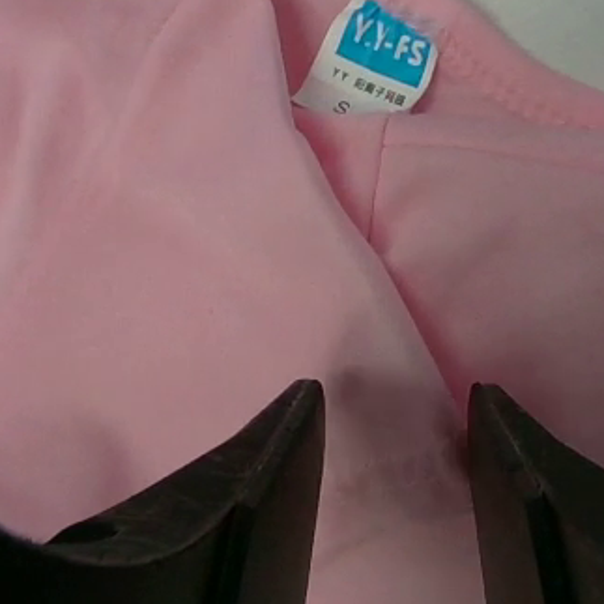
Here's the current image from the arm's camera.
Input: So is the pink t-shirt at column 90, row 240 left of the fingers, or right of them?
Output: left
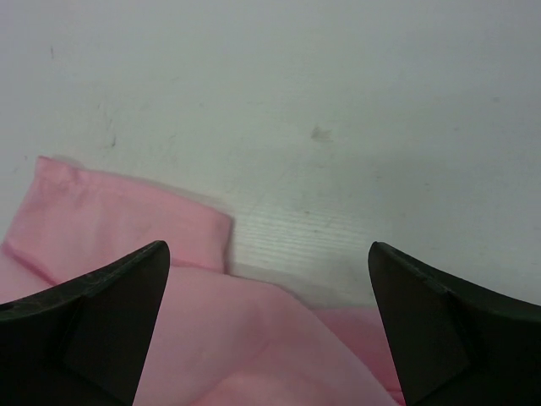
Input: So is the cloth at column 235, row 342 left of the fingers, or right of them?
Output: left
